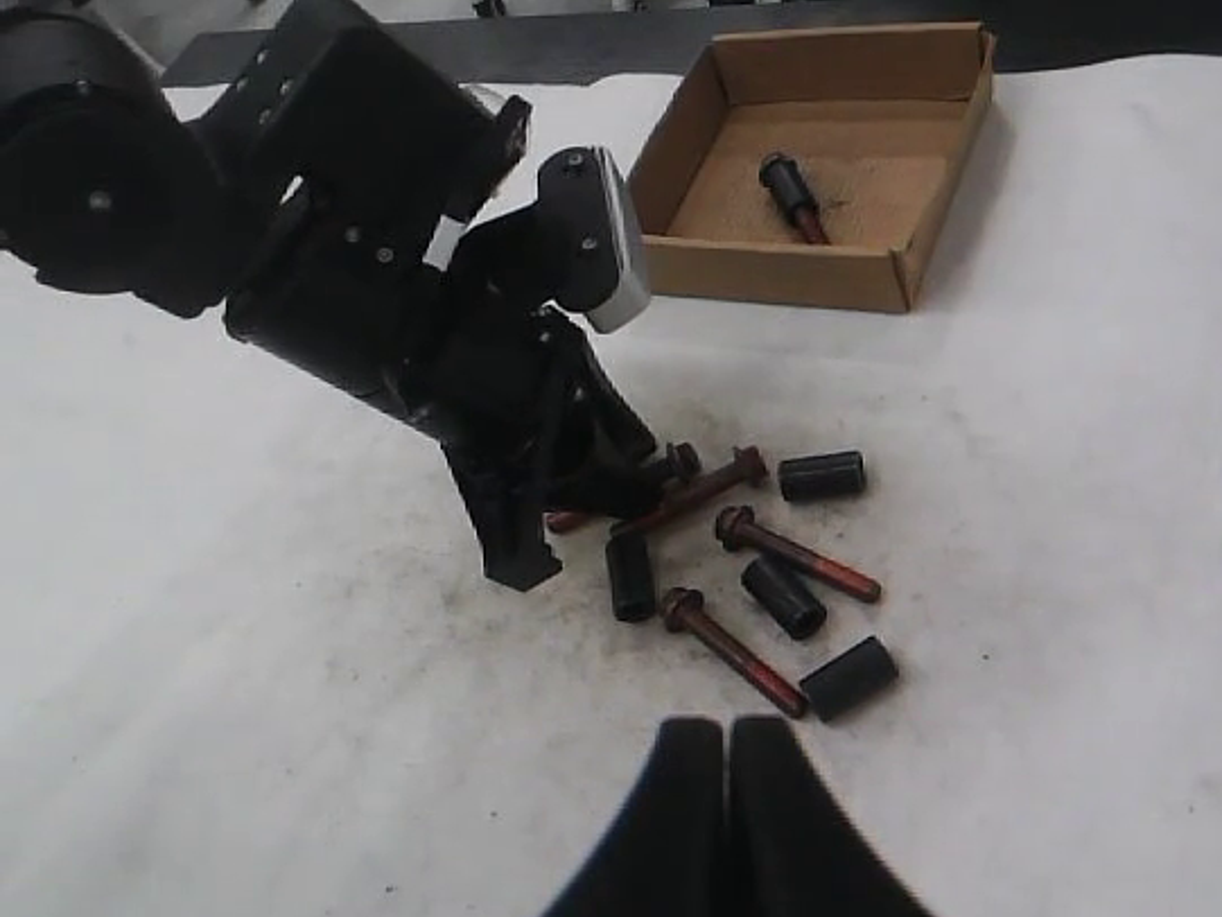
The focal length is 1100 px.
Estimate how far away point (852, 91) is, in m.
0.595
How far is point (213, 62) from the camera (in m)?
0.858
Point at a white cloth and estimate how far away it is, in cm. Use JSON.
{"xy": [308, 764], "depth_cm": 46.9}
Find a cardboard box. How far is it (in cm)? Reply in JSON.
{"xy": [875, 109], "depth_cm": 59.1}
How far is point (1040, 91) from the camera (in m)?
0.563
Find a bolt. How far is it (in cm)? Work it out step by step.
Pixel: (685, 613)
Edges: (664, 597), (801, 694)
Size in the image = sqrt((801 - 664)**2 + (694 - 597)**2) = 168 px
Physical size ~ 6.9 cm
Distance from the camera = focal length * physical size / size in the image = 1100 * 6.9 / 168 = 45.2 cm
